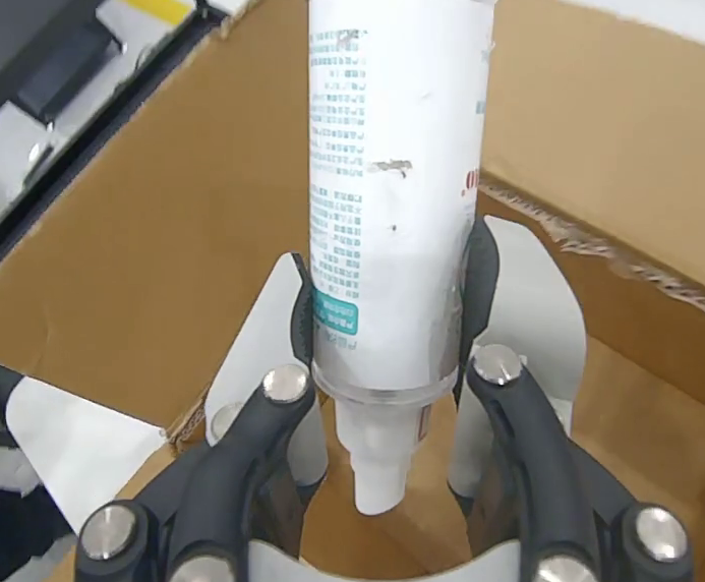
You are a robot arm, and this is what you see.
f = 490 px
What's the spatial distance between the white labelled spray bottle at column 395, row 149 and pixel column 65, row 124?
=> 145.5 cm
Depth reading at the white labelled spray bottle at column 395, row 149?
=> 9.3 cm
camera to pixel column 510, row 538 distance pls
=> 7.4 cm
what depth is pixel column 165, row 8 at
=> 145.8 cm
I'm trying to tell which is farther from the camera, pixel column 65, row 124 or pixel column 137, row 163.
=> pixel column 65, row 124
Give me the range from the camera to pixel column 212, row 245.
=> 26.4 cm
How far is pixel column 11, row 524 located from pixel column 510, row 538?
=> 113.7 cm
